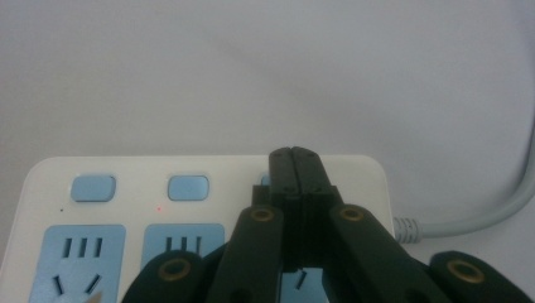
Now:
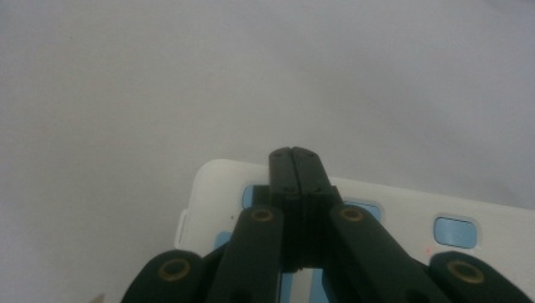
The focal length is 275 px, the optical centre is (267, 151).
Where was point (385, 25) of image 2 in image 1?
[234, 19]
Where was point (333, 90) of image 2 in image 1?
[188, 82]
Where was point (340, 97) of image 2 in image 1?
[195, 88]
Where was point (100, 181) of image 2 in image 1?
out of view
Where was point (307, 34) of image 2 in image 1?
[161, 36]
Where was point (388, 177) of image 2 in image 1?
[245, 153]
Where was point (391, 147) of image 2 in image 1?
[247, 125]
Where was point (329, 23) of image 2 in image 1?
[182, 24]
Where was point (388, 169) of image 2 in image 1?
[244, 146]
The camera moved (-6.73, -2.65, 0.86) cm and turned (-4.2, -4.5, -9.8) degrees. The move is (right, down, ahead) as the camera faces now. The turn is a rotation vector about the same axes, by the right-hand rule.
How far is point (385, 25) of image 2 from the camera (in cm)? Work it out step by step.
In image 1: (234, 19)
Lens distortion: small
Corrected for the turn = (234, 19) rotated by (4.2, 4.5, 9.8) degrees = (280, -8)
Parallax in x = 280 - 385 = -105 px
Pixels from centre = 280 - 267 = 13 px
Depth = (focal length × move right - pixels from centre × move ahead) / parallax = (275 × (-6.73) - 13 × 0.86) / (-105) = (-1850.75 - 11.18) / (-105) = -1861.93 / (-105) = 17.7 cm
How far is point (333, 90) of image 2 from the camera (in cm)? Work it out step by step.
In image 1: (188, 82)
Lens distortion: small
Corrected for the turn = (188, 82) rotated by (4.2, 4.5, 9.8) degrees = (224, 51)
Parallax in x = 224 - 333 = -109 px
Pixels from centre = 224 - 267 = -43 px
Depth = (focal length × move right - pixels from centre × move ahead) / parallax = (275 × (-6.73) - (-43) × 0.86) / (-109) = (-1850.75 - (-36.98)) / (-109) = -1813.77 / (-109) = 16.6 cm
